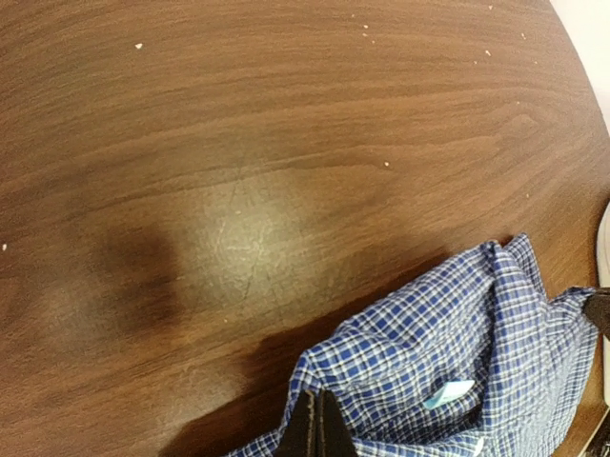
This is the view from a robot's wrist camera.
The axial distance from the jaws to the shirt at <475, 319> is 5.5cm.
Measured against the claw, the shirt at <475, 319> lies right.
